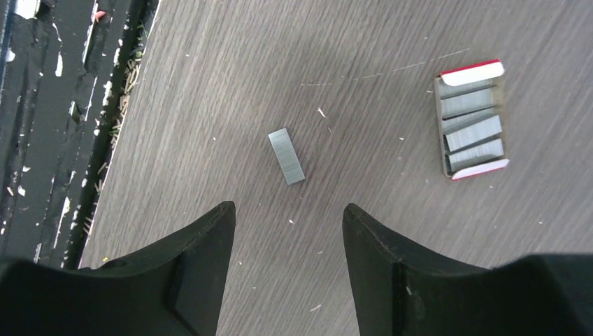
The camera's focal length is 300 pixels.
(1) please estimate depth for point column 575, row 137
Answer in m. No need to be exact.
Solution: 0.21
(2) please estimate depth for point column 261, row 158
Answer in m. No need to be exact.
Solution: 0.20
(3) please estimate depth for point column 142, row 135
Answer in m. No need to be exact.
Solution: 0.20
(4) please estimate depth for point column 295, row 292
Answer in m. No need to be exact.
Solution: 0.23
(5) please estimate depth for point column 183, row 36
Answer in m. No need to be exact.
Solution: 0.18
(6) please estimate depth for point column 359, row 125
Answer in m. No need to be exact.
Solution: 0.20
